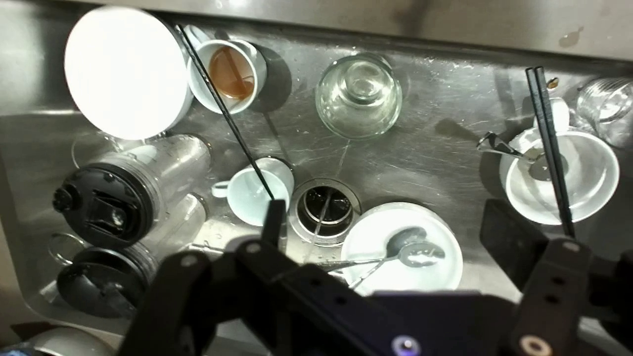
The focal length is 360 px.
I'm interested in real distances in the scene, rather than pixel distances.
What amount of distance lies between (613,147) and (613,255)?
5.93 inches

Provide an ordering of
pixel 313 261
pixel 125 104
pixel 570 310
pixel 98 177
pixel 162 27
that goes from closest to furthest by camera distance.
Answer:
pixel 570 310
pixel 98 177
pixel 162 27
pixel 125 104
pixel 313 261

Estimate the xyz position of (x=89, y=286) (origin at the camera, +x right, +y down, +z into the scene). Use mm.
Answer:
(-266, 124, 420)

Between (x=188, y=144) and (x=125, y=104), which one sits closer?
(x=125, y=104)

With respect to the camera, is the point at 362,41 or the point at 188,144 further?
the point at 188,144

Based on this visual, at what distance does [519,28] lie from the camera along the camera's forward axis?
25.6 centimetres

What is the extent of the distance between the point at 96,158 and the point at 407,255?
47.5cm

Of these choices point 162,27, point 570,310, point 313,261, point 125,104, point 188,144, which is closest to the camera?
point 570,310

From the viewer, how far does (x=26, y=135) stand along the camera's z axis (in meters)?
0.50

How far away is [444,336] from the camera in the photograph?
0.08 metres

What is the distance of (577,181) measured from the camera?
1.442ft

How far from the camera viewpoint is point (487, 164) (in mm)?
491

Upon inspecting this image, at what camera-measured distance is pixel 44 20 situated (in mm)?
446

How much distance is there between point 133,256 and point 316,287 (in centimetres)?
39.4

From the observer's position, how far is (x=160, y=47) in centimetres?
43.1

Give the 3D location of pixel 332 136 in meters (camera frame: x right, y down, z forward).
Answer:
(0.019, -0.061, 0.517)

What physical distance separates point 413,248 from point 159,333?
0.47m

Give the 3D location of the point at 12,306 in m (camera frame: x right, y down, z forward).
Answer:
(-0.417, 0.173, 0.494)

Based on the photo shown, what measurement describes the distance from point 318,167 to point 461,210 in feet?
0.71

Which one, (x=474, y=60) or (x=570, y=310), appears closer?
(x=570, y=310)

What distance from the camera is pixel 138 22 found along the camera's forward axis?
424 millimetres

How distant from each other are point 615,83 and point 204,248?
0.61m

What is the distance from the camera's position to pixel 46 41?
45.5cm
